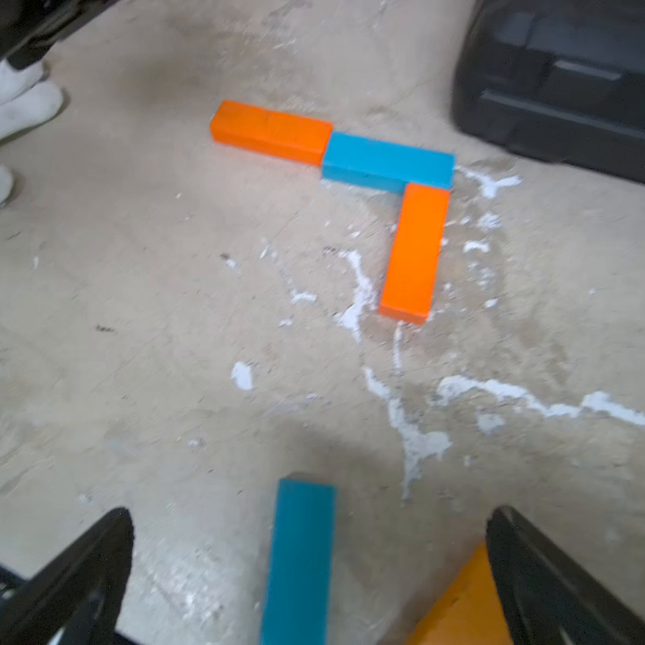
Input: the sky-blue block at [367, 162], width
Output: about 3.2 cm
Input: the orange block at [285, 135], width
Output: about 3.1 cm
Input: I need the length of the orange block at [285, 135].
Output: about 9.0 cm
Input: How long do you think the sky-blue block at [367, 162] is?
Output: about 8.9 cm
Input: How long would a straight line from the orange block at [285, 135] to the bright orange rectangular bar at [464, 619] be?
Output: about 28.4 cm
